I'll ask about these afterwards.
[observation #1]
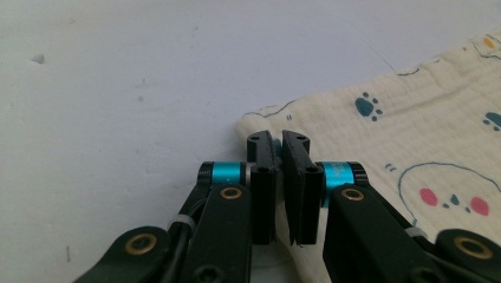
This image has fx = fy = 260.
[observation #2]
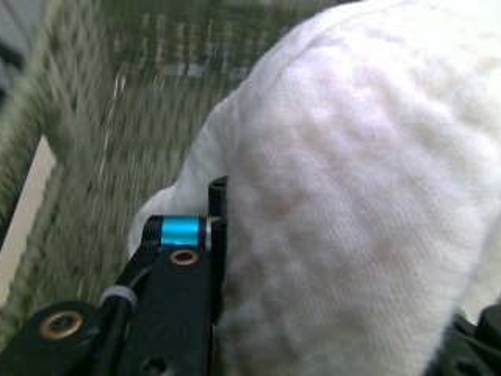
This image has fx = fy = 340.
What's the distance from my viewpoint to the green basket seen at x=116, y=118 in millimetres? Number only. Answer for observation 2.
245
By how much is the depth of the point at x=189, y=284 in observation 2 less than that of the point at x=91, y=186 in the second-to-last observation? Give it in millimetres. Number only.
34
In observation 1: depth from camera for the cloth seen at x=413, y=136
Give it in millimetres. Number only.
135
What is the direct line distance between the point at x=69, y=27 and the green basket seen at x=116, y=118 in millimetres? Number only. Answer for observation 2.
108
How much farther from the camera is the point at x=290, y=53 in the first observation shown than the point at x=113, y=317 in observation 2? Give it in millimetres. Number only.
95
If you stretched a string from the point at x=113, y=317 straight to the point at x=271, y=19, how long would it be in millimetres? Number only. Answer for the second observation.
241
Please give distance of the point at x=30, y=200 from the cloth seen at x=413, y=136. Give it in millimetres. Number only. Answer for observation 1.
176
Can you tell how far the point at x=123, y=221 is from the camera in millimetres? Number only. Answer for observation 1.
95
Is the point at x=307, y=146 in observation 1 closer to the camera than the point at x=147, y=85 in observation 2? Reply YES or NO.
YES.
